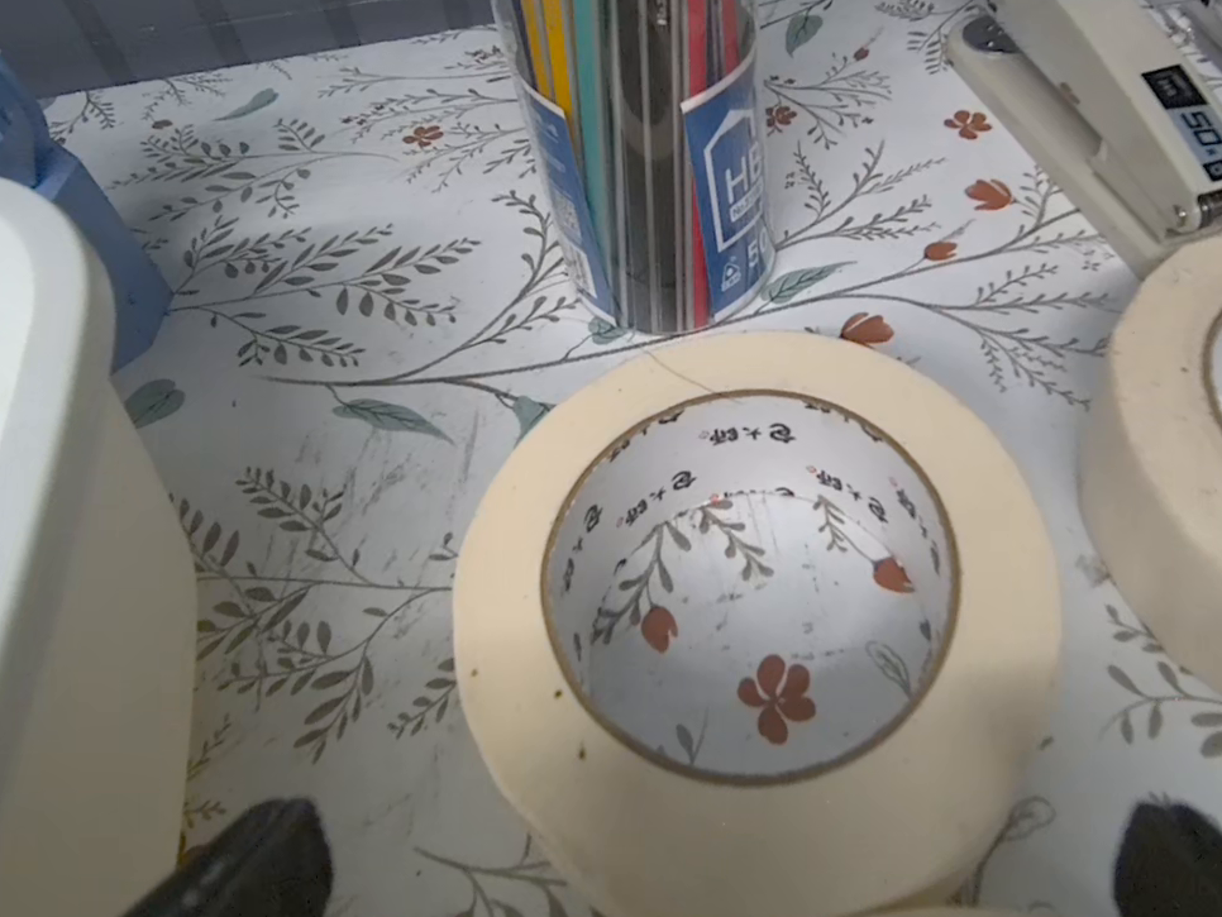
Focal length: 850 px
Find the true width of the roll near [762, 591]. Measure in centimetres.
The roll near [762, 591]: about 11.2 centimetres.

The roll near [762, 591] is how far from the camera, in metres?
0.204 metres, roughly.

